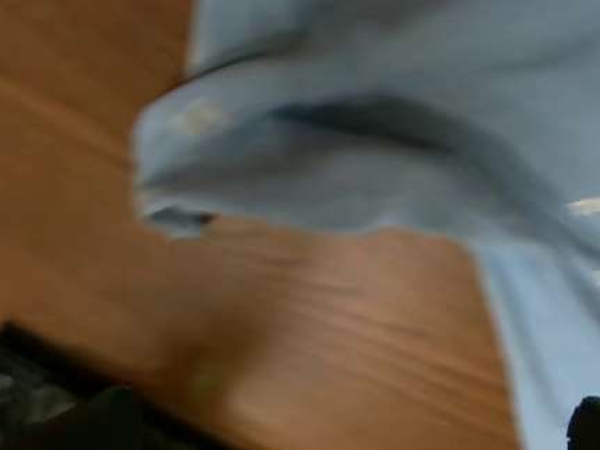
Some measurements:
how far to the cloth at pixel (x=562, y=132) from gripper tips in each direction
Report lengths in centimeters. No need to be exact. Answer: 9 cm right, 3 cm up, 12 cm forward.
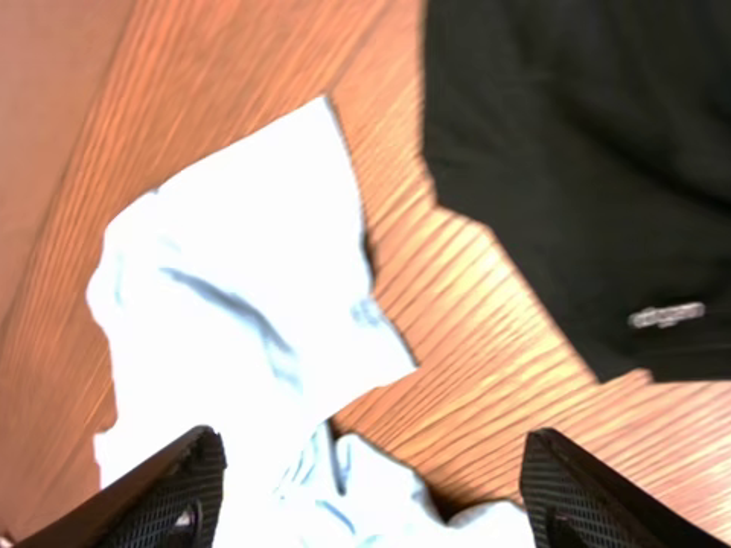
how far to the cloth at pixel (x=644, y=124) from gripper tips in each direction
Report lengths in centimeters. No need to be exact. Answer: 13 cm right, 4 cm up, 17 cm forward.
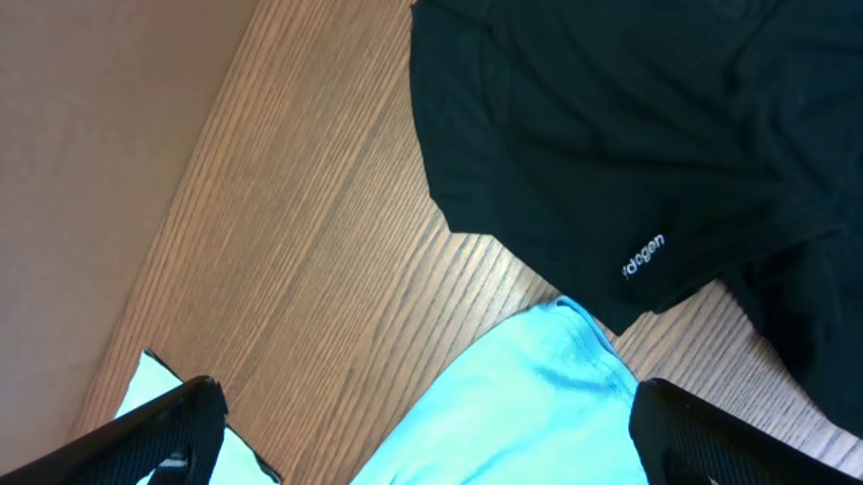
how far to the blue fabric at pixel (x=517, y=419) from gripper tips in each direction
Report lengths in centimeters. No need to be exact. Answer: 7 cm right, 18 cm down, 17 cm forward.
